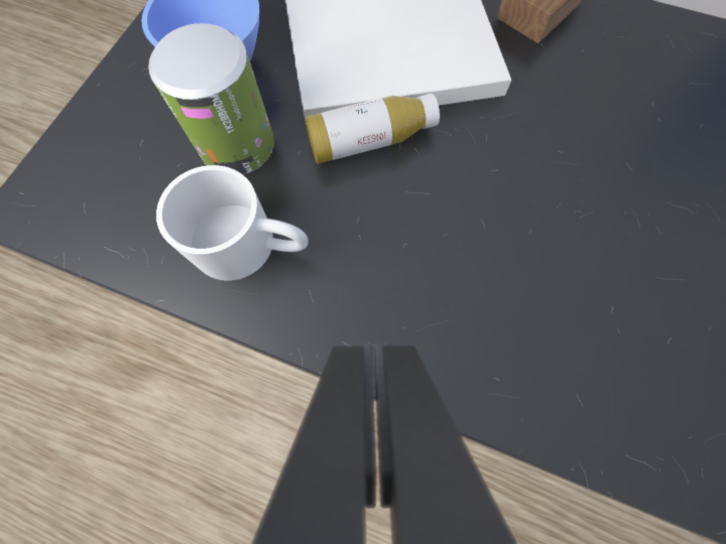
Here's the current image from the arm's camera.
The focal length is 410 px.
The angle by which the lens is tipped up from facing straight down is 20°.
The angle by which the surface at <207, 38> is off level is 0°.
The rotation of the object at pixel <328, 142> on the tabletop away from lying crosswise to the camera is 17°.
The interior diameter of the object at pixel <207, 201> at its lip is 6.9 centimetres.
